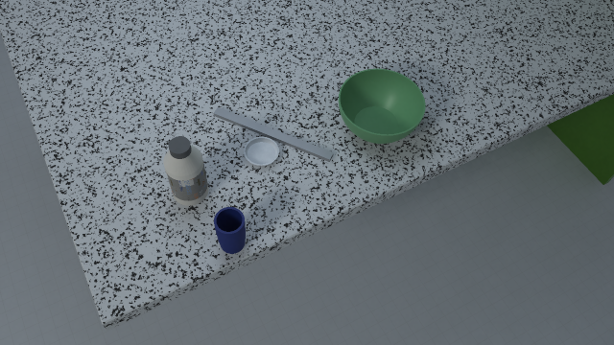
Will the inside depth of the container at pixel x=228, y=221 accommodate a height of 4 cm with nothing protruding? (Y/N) Y
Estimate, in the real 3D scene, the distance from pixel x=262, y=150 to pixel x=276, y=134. 4 cm
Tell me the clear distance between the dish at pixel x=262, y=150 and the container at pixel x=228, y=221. 12 cm
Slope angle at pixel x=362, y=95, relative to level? 54 deg
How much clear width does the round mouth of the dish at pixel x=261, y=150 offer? 5 cm
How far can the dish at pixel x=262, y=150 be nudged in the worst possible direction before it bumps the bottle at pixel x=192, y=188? 7 cm
